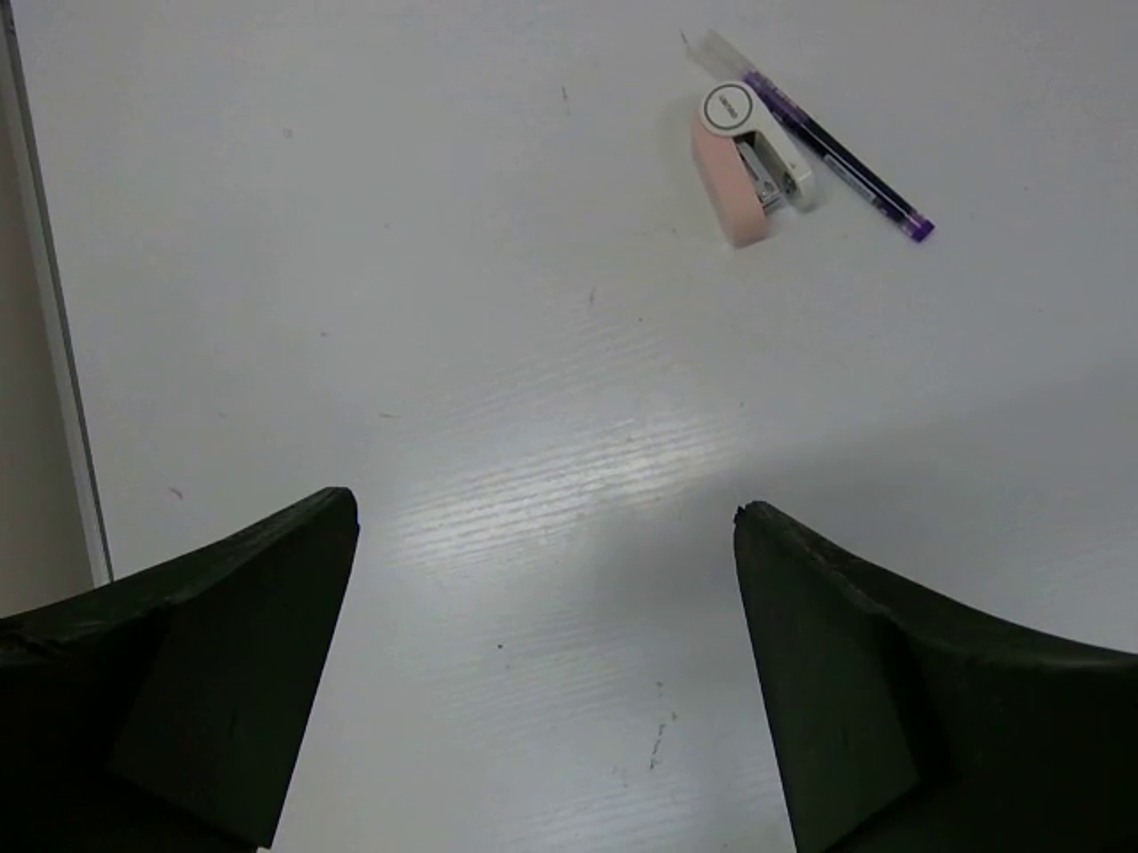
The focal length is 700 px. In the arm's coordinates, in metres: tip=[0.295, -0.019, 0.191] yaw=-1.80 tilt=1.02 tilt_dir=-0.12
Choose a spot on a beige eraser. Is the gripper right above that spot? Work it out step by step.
Beige eraser: at (724, 176)
Where the gripper would land: (624, 518)
Offset right in the picture ≈ 0.047 m
Offset up in the picture ≈ 0.150 m
Picture right, in the arm's axes = (cos(yaw), sin(yaw)) = (cos(-1.80), sin(-1.80)) = (-0.227, -0.974)
Picture up, in the arm's axes = (-sin(yaw), cos(yaw)) = (0.974, -0.227)
Move = offset right · picture right + offset up · picture up = 0.047 · (-0.227, -0.974) + 0.150 · (0.974, -0.227) = (0.135, -0.080) m
New position = tip + move = (0.295, -0.019) + (0.135, -0.080) = (0.430, -0.099) m
Distance to move = √(0.135² + (-0.080)²) = 0.157 m
Lined up (within 0.02 m)? 0.157 ≥ 0.02, so no
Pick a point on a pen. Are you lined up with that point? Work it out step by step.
Pen: at (713, 54)
Where the gripper would land: (624, 518)
Offset right in the picture ≈ 0.045 m
Offset up in the picture ≈ 0.223 m
Picture right, in the arm's axes = (cos(yaw), sin(yaw)) = (cos(-1.80), sin(-1.80)) = (-0.227, -0.974)
Picture up, in the arm's axes = (-sin(yaw), cos(yaw)) = (0.974, -0.227)
Move = offset right · picture right + offset up · picture up = 0.045 · (-0.227, -0.974) + 0.223 · (0.974, -0.227) = (0.207, -0.094) m
New position = tip + move = (0.295, -0.019) + (0.207, -0.094) = (0.502, -0.113) m
Distance to move = √(0.207² + (-0.094)²) = 0.227 m
Lined up (within 0.02 m)? 0.227 ≥ 0.02, so no
